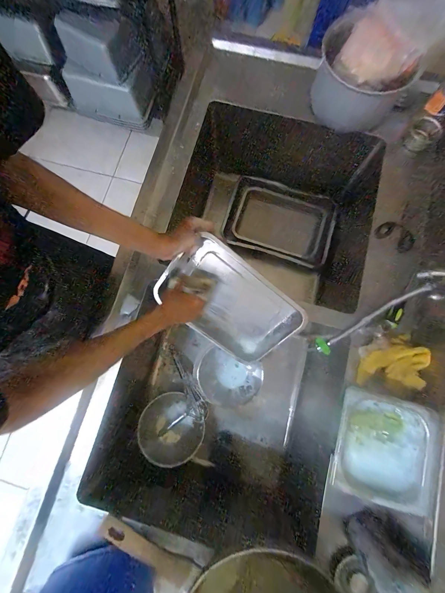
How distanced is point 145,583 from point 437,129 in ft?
4.03

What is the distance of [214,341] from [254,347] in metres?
0.10

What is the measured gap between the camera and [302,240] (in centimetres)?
96.9

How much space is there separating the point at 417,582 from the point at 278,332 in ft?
1.45

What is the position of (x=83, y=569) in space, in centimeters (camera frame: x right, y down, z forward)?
(-26.6, 52.2, 46.9)

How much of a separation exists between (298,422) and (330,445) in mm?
105

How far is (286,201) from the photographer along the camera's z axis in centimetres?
93.8

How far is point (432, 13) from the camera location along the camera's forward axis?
1.679ft

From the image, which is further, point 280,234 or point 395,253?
point 280,234

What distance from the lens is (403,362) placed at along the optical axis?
514 mm

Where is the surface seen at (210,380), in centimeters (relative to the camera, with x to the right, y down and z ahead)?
(-4.1, 27.5, 80.3)

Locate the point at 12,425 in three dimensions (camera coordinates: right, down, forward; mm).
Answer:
(-268, 164, 313)

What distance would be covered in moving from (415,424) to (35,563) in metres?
0.79

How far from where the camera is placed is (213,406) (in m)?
0.87

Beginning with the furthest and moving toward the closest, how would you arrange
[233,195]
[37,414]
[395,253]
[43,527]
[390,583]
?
[233,195] → [395,253] → [43,527] → [390,583] → [37,414]

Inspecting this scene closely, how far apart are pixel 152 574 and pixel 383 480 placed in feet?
1.62

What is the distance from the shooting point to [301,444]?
2.515 feet

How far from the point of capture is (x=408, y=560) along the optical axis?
16.01 inches

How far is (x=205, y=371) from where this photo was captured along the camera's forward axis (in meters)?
0.80

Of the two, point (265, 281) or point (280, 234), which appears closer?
point (265, 281)

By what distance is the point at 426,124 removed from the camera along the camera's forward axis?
0.65 metres

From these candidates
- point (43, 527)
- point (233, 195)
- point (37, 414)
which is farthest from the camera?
point (233, 195)

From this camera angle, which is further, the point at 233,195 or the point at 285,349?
the point at 233,195
